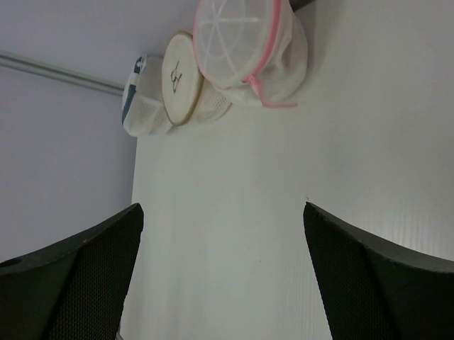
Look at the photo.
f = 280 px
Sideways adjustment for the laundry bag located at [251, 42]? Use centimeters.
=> right: 3.3 cm
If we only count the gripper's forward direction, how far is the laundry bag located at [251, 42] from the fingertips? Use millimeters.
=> 237 mm
